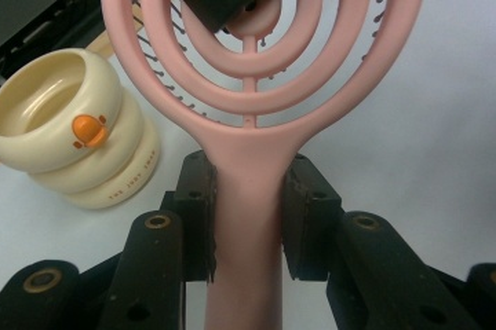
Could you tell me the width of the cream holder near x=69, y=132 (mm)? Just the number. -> 126
